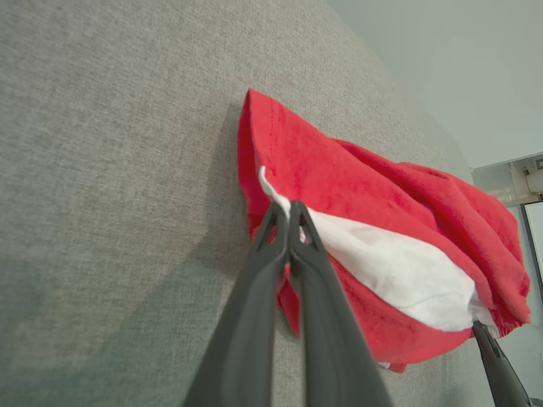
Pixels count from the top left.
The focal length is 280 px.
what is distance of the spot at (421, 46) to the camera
615 millimeters
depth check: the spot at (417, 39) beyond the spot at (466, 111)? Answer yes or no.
no
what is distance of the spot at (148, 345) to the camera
100 millimeters
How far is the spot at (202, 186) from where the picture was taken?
123 millimeters
